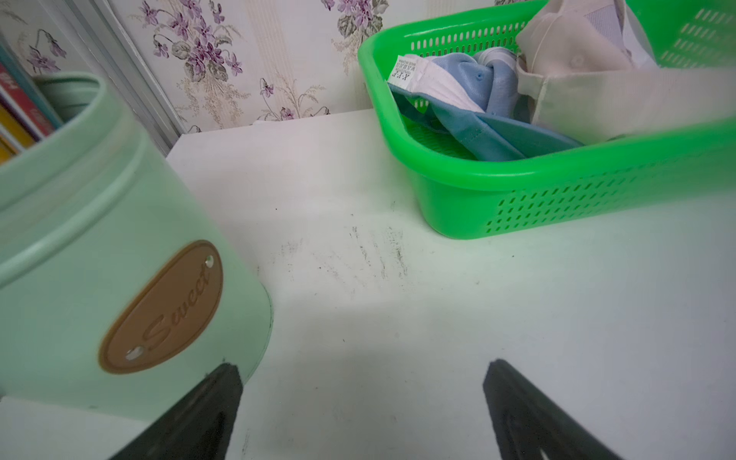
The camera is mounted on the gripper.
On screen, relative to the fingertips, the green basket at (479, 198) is higher.
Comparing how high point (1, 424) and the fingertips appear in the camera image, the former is lower.
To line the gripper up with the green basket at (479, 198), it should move 73 millimeters right and 29 millimeters up.
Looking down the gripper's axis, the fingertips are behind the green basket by 90 millimeters.
